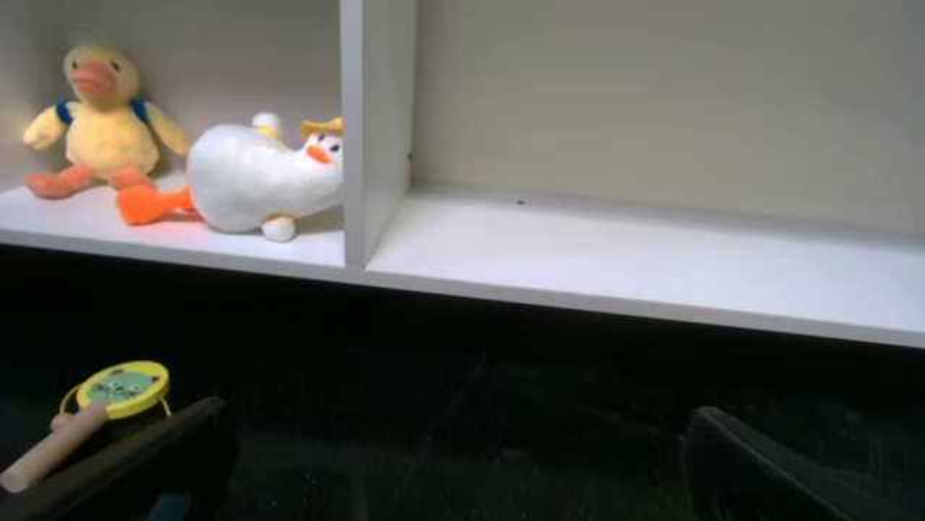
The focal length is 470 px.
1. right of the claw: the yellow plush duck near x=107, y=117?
no
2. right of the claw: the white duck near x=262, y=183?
no
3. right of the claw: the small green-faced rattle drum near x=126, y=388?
no
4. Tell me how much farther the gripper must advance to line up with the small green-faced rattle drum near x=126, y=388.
12.3 centimetres more.
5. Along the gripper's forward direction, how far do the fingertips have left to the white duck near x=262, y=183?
21.2 centimetres in the pointing direction.
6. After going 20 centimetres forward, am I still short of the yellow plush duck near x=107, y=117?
yes
